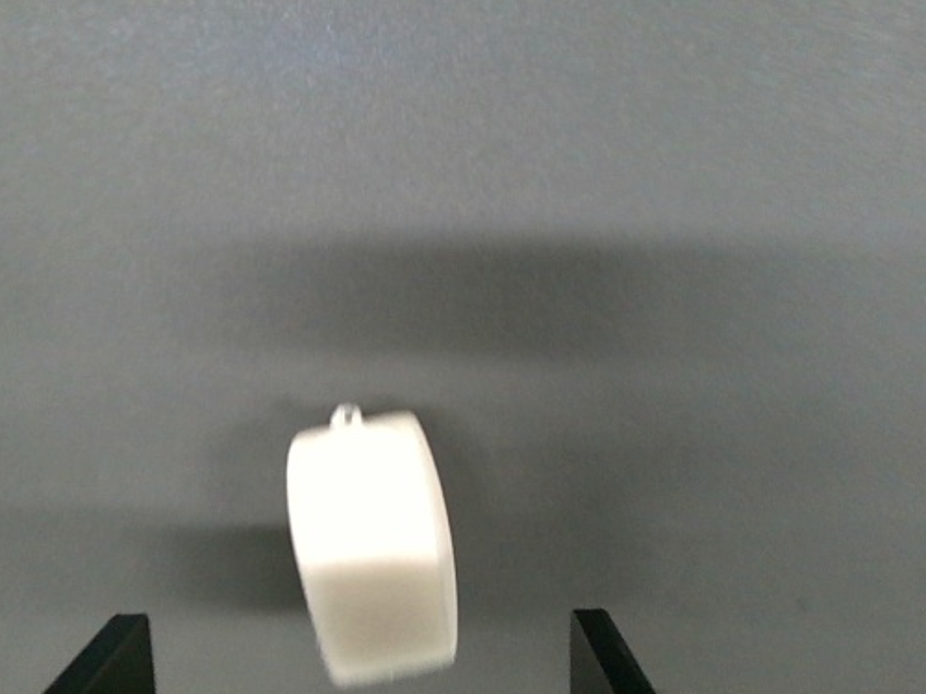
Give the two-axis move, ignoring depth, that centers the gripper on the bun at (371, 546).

right 0.2 cm, up 2.5 cm

